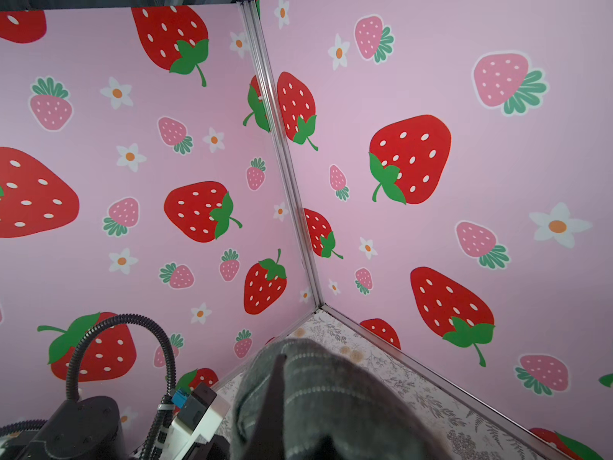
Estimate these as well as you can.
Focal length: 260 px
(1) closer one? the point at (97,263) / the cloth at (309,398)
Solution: the cloth at (309,398)
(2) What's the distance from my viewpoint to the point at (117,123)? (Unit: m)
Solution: approximately 0.575 metres
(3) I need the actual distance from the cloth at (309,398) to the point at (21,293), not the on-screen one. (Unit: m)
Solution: approximately 0.766 metres
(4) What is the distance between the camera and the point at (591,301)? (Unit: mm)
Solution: approximately 395 millimetres
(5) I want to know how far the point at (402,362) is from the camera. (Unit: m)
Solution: approximately 0.725 metres
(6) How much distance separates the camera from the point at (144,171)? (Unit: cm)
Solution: approximately 62.3 centimetres
